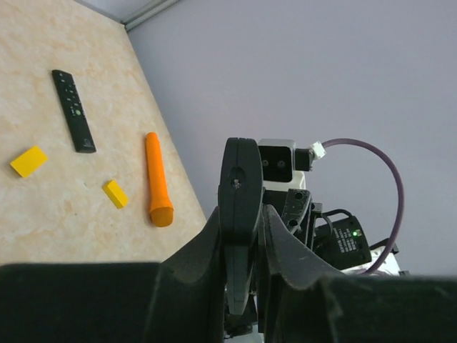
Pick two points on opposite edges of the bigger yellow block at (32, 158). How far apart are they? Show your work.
Actual size ≈ 4.4 cm
Edges: (17, 171), (41, 151)
Apparent size = √((41 - 17)² + (171 - 151)²) = 31 px
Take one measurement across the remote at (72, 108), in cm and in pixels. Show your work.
Actual size ≈ 15.3 cm
Edges: (60, 70), (86, 152)
Apparent size = √((86 - 60)² + (152 - 70)²) = 86 px
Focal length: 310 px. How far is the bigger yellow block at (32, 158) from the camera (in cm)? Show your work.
Distance from the camera = focal length × actual size / apparent size = 310 × 4.4 / 31 = 44.0 cm
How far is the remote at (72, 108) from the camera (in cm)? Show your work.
Distance from the camera = focal length × actual size / apparent size = 310 × 15.3 / 86 = 55.2 cm
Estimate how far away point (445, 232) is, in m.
0.81
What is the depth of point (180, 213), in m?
0.77
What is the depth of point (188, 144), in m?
0.92
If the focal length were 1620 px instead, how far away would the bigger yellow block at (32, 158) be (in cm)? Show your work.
Distance from the camera = focal length × actual size / apparent size = 1620 × 4.4 / 31 = 229.9 cm
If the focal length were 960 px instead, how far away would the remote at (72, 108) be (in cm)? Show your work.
Distance from the camera = focal length × actual size / apparent size = 960 × 15.3 / 86 = 170.8 cm
